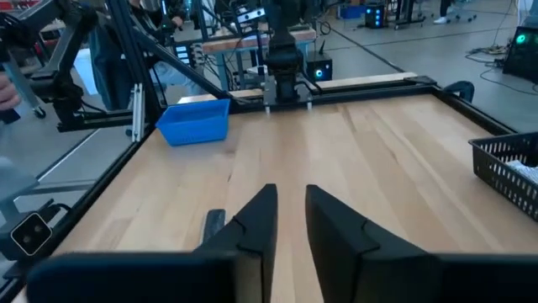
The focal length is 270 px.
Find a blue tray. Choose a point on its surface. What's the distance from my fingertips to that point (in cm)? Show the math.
Where the fingertips would meet: at (294, 196), depth ≈ 10.9 cm
Blue tray: at (193, 122), depth ≈ 56.9 cm
Forward = object depth − fingertip depth = 56.9 − 10.9 = 46.0 cm
Right of the fingertips ≈ -16.5 cm
Down from the fingertips ≈ -7.6 cm
Distance = √(forward² + right² + down²) = √(46.0² + (-16.5)² + (-7.6)²) = 49.5 cm
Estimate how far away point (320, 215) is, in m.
0.086
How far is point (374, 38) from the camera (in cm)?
486.4
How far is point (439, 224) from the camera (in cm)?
33.5
